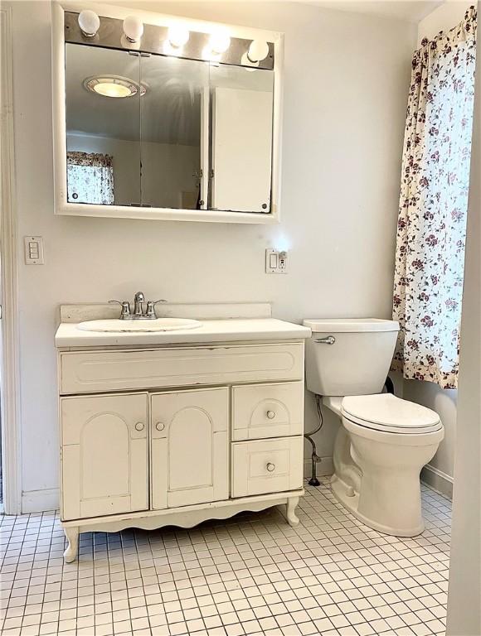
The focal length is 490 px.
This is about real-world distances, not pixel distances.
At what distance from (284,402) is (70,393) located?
765 mm

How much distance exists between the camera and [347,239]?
7.75ft

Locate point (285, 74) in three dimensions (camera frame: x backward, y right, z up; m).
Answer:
(-2.19, 0.20, 1.09)

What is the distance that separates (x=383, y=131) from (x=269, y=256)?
2.79 feet

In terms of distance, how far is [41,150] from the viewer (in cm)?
193

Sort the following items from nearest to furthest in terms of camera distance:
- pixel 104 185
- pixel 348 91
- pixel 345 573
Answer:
1. pixel 345 573
2. pixel 104 185
3. pixel 348 91

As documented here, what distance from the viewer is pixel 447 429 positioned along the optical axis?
219cm

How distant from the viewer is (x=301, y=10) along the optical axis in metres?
2.19

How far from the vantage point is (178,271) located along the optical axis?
2123 mm

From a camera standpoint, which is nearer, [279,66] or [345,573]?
[345,573]

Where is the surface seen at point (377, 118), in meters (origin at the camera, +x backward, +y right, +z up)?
(-2.35, 0.66, 0.96)

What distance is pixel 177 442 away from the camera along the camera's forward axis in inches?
67.6

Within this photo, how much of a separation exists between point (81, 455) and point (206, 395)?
461 mm

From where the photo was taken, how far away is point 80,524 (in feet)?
5.37

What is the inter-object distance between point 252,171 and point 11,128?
964mm

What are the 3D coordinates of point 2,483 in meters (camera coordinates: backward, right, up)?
(-2.03, -0.99, -0.69)

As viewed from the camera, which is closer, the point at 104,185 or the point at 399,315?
the point at 104,185

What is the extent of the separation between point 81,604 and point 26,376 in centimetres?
91

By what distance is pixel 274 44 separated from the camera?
79.9 inches

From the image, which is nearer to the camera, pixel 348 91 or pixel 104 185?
pixel 104 185

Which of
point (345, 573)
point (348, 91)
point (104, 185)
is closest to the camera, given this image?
point (345, 573)

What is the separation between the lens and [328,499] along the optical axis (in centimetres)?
216

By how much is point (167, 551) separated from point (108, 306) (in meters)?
0.97
